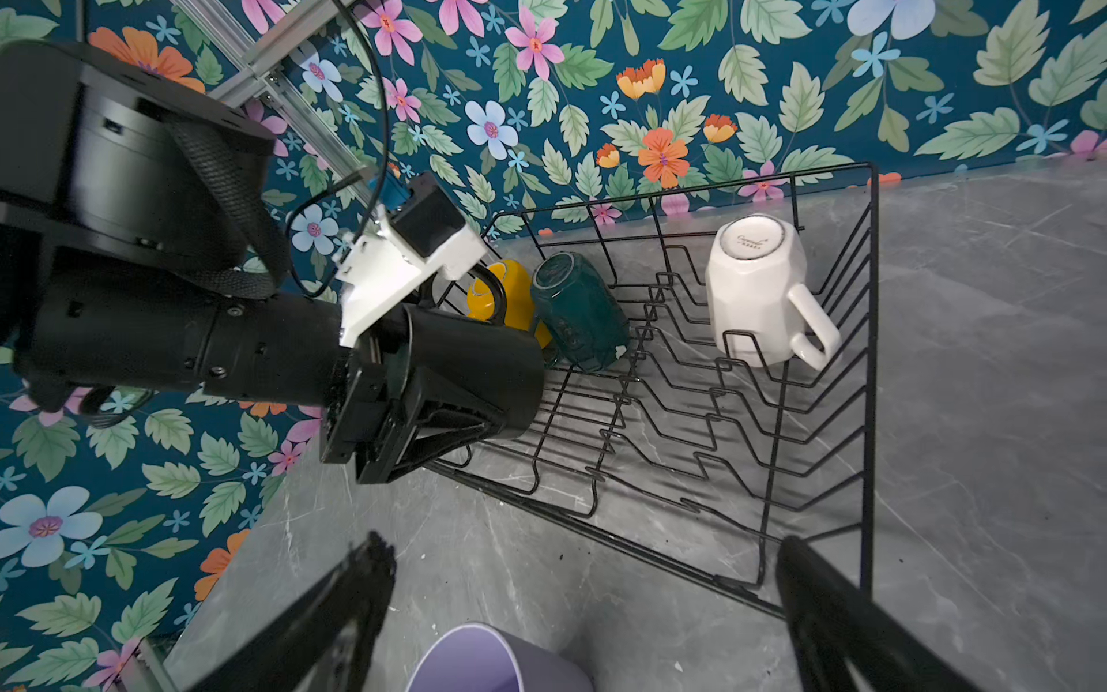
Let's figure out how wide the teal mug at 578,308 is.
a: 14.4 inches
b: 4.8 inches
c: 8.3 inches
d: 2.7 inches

d

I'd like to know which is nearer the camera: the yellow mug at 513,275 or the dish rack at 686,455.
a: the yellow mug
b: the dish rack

b

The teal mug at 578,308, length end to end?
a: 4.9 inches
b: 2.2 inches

a

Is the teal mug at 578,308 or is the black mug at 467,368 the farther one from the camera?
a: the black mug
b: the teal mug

b

